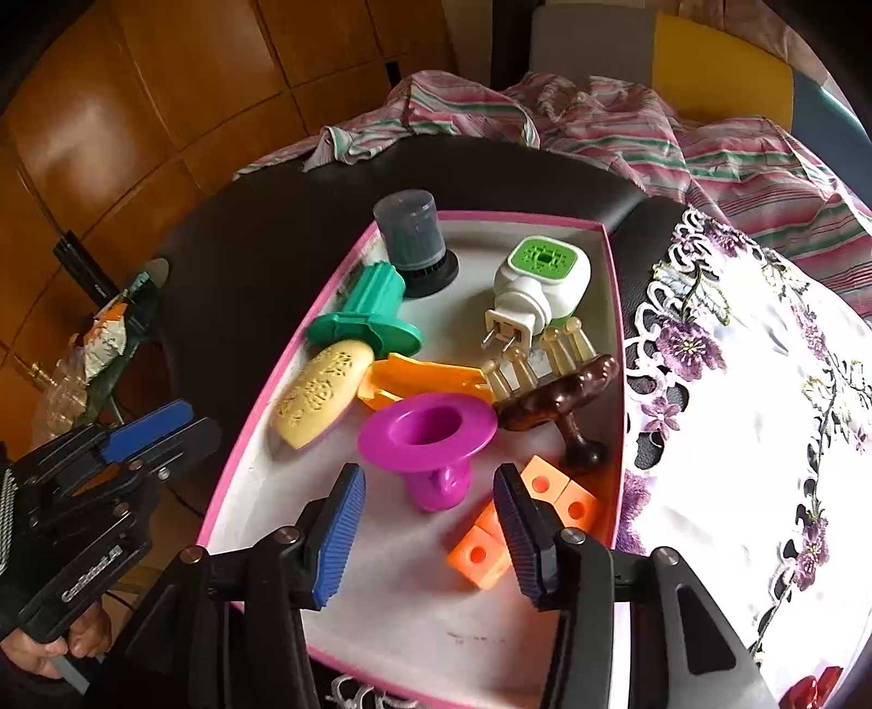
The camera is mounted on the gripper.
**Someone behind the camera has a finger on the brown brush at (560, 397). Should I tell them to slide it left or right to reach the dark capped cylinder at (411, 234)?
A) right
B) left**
B)

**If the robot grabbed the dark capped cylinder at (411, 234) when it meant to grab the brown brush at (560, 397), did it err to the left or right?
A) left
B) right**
A)

